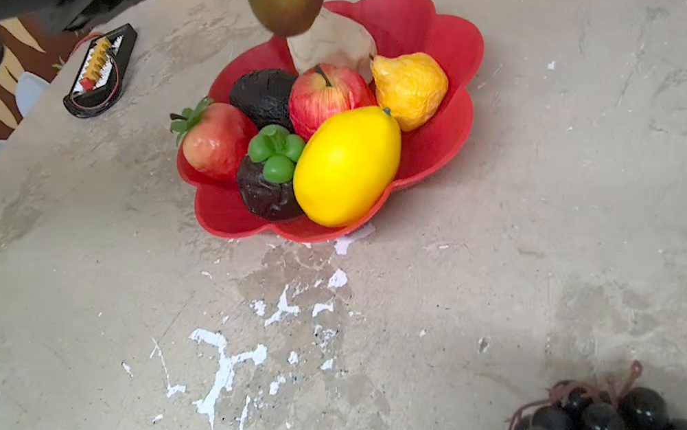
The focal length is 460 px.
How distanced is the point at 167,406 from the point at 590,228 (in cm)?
30.7

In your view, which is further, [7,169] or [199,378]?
[7,169]

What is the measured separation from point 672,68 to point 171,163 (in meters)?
0.445

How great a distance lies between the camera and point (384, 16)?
16.58 inches

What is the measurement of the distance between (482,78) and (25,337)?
456 mm

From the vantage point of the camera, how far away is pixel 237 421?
0.300 metres

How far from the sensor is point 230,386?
31.7 cm

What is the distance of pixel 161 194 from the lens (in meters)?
0.466

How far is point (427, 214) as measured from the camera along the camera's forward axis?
33.5cm

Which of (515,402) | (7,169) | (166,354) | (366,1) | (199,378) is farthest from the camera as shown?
(7,169)

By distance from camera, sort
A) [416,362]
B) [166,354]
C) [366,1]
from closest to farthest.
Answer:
1. [416,362]
2. [166,354]
3. [366,1]

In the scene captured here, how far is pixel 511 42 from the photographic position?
40.4cm

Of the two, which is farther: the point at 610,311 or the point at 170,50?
the point at 170,50

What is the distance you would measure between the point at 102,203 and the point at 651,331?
49.1 cm

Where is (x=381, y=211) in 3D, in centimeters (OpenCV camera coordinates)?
(2.9, -0.1, 35.2)

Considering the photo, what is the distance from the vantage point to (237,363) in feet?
1.066

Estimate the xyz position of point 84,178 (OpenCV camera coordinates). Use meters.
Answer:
(-0.290, -0.037, 0.533)

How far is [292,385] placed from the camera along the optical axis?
30.0 centimetres

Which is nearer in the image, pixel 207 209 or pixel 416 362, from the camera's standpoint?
pixel 416 362

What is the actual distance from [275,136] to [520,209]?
0.177 meters

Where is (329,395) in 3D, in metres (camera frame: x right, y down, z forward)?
(-0.008, 0.107, 0.287)

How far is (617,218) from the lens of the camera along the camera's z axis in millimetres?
282

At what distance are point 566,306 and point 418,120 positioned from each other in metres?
0.165
